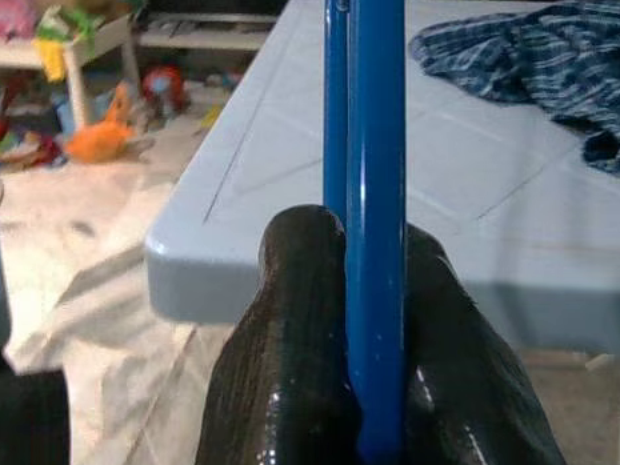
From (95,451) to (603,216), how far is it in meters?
0.97

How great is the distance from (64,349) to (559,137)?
3.647 feet

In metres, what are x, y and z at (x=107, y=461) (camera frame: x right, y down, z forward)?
(-0.359, 0.407, 0.979)

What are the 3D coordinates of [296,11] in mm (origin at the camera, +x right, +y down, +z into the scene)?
(-20, -332, 793)

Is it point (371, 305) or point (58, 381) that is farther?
point (58, 381)

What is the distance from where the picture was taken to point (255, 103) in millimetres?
463

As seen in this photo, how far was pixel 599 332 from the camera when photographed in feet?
0.87

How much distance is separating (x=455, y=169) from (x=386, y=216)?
319 millimetres

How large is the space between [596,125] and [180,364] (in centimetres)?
95.0

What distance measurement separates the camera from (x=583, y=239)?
0.993 feet

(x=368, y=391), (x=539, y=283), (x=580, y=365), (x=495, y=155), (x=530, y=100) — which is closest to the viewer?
(x=368, y=391)

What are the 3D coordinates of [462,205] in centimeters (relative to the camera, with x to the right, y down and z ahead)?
(9.3, -1.6, 32.7)

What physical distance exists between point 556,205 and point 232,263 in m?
0.20

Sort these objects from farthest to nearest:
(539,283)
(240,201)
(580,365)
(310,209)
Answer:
(580,365)
(240,201)
(539,283)
(310,209)

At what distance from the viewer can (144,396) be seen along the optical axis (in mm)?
1083

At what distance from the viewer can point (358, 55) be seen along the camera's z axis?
2.70 inches

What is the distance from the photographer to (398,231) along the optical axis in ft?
0.20

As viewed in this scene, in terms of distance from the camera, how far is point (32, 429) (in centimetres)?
38.1

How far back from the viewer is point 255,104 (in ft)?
1.51

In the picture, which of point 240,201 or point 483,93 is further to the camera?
point 483,93

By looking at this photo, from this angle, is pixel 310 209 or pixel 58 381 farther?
pixel 58 381

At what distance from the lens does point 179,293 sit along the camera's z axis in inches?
10.75

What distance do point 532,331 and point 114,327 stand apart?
44.52 inches
